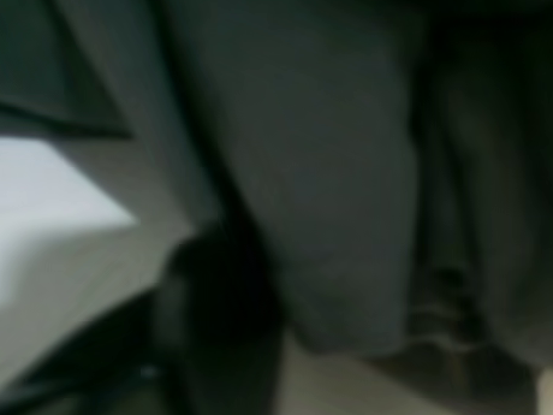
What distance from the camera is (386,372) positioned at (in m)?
0.117

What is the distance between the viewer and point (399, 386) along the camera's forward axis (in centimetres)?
11.7

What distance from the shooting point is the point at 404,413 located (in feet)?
0.380

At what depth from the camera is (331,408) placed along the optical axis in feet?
0.373

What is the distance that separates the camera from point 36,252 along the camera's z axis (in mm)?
118

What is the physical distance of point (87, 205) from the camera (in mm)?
122
